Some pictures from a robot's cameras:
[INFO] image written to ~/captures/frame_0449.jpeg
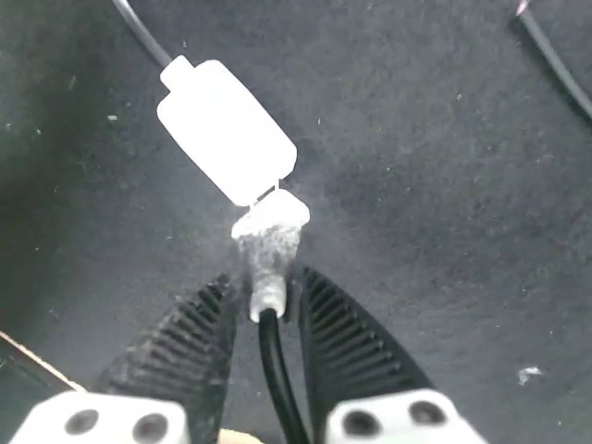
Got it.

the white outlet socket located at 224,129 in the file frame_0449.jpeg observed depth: 15.8 cm
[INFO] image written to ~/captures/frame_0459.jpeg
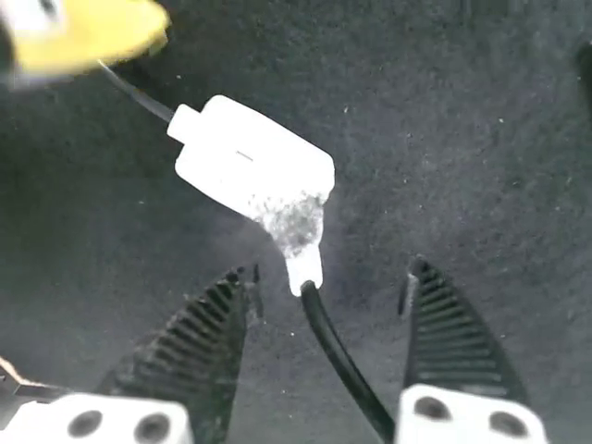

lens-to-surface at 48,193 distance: 16.7 cm
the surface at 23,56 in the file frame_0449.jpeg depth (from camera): 15.8 cm
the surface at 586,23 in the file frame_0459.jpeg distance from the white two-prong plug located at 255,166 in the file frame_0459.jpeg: 11.4 cm
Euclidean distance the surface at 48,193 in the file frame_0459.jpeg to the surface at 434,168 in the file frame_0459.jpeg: 15.0 cm
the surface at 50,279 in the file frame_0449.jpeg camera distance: 20.9 cm
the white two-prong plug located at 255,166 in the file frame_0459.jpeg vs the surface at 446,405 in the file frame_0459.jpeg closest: The surface at 446,405 in the file frame_0459.jpeg
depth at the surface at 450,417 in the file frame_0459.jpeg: 7.4 cm
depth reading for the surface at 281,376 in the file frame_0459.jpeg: 20.9 cm
